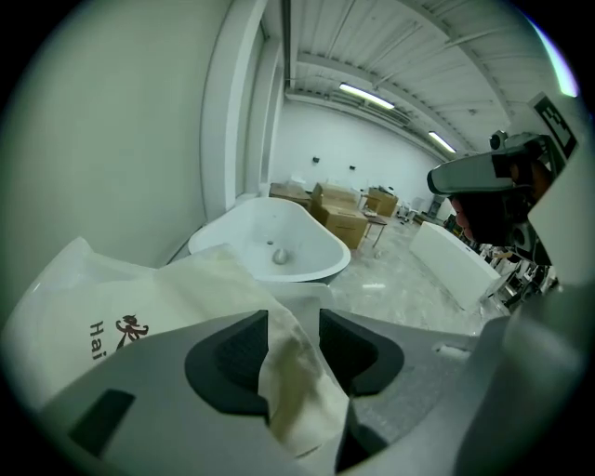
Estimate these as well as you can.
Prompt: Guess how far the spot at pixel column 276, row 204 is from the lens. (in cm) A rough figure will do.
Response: about 147 centimetres

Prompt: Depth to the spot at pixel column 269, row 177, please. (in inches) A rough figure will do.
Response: about 105 inches

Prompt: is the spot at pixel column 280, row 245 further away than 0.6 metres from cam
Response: yes

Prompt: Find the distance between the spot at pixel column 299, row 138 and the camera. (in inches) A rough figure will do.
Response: about 137 inches

